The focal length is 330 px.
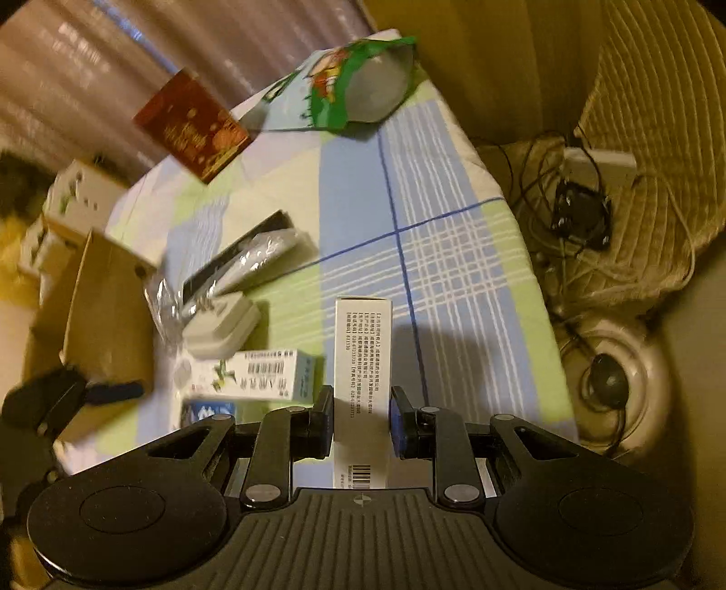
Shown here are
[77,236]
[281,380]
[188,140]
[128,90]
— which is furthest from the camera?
[128,90]

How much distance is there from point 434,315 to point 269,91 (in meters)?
0.503

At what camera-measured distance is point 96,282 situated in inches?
12.81

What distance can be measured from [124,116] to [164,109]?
136.9 cm

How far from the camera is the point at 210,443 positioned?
74mm

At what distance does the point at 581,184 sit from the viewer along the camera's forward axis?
0.516 metres

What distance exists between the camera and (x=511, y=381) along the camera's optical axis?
198mm

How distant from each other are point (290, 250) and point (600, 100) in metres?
0.700

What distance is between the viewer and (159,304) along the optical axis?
320 mm

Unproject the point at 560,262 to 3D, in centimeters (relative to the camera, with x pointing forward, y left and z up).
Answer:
(50.2, -33.6, 8.9)

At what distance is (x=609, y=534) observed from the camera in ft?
0.121

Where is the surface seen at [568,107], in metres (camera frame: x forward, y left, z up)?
(0.594, -0.498, 0.502)

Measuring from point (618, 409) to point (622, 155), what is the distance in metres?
0.497

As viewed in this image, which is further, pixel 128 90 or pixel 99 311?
pixel 128 90

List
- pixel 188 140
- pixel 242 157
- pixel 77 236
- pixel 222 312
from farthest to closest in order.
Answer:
pixel 77 236, pixel 242 157, pixel 188 140, pixel 222 312

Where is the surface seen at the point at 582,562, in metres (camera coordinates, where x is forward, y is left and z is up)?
(0.033, -0.034, -0.038)

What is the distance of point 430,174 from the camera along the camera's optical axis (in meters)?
0.286

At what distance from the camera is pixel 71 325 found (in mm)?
271

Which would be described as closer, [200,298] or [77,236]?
[200,298]

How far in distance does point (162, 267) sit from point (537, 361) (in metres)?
0.486

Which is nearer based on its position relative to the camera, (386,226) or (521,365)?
(521,365)

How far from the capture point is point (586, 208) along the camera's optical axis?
0.485 meters

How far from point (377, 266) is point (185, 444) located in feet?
0.721
